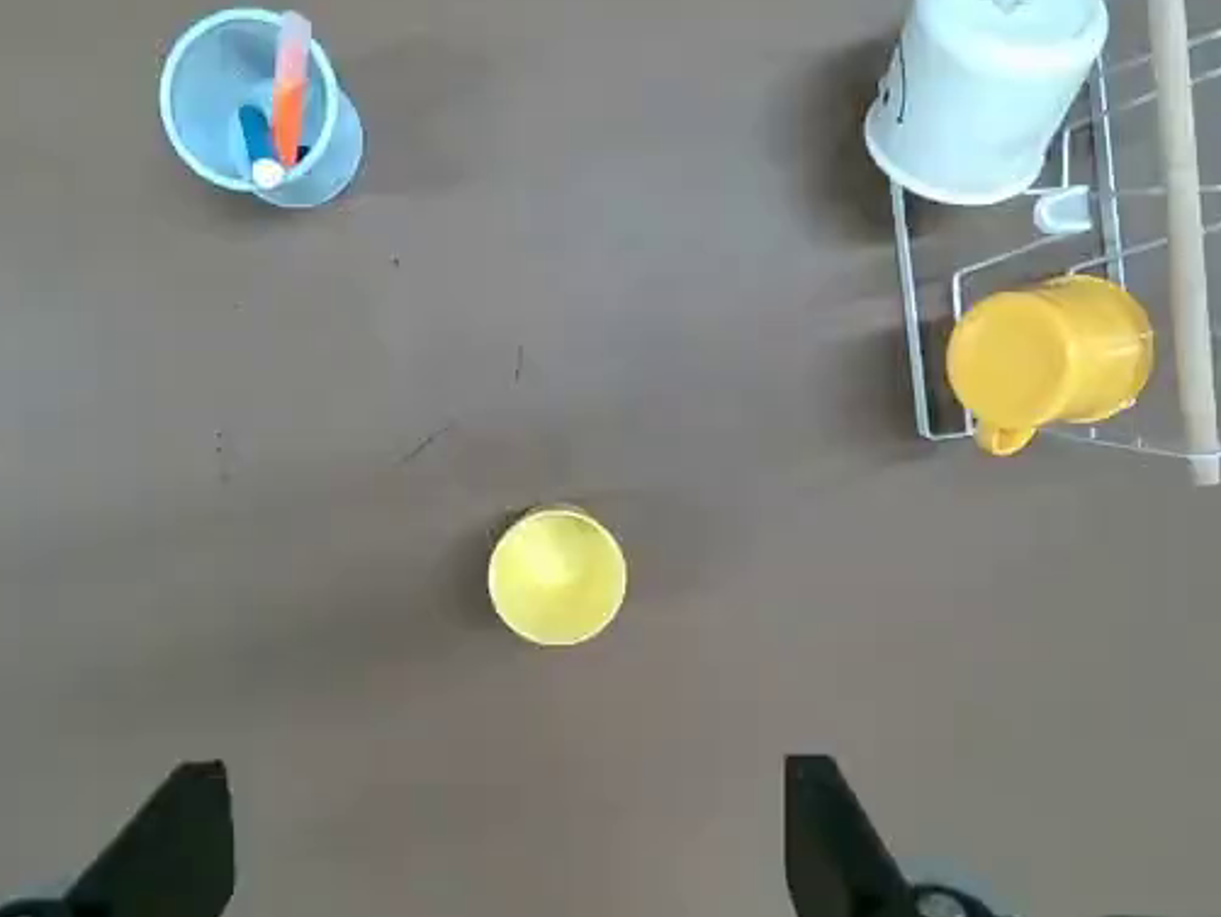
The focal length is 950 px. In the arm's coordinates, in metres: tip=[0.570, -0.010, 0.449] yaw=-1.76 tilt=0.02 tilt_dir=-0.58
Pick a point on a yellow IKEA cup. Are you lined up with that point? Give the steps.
Yellow IKEA cup: at (1054, 353)
Going straight down, the gripper lands at: (551, 451)
Gap right in the picture: about 0.233 m
Gap up in the picture: about 0.061 m
Picture right, in the arm's axes = (cos(yaw), sin(yaw)) = (cos(-1.76), sin(-1.76)) = (-0.188, -0.982)
Picture up, in the arm's axes = (-sin(yaw), cos(yaw)) = (0.982, -0.188)
Move = gap right * picture right + gap up * picture up = 0.233 * (-0.188, -0.982) + 0.061 * (0.982, -0.188) = (0.016, -0.240) m
Target = tip + move = (0.570, -0.010) + (0.016, -0.240) = (0.586, -0.250) m
Distance to move = sqrt(0.016^2 + (-0.240)^2) = 0.241 m
Lined up (within 0.02 m)? 0.241 >= 0.02, so no
